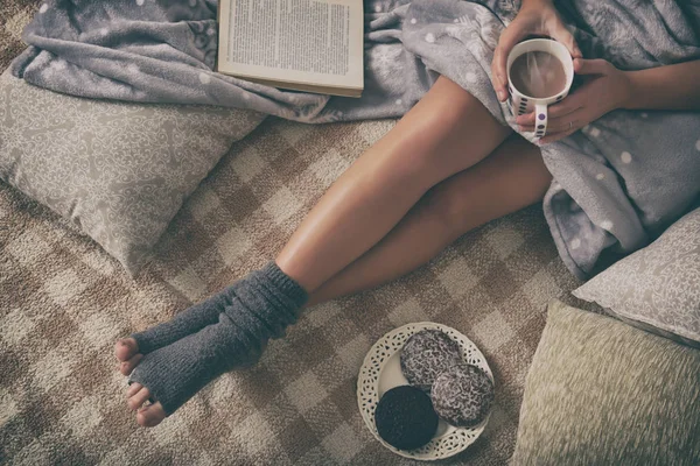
A grasp on the chocolate cookie @ column 462, row 395 requires a jaw opening of about 0.075 m.
Edge to edge, the white lace-trimmed plate @ column 392, row 376 spans 0.177 m.
The gray knitted sock @ column 223, row 337 measures 0.078 m across.
The physical width of the cookie on plate @ column 406, row 417 comes out to 0.078 m.
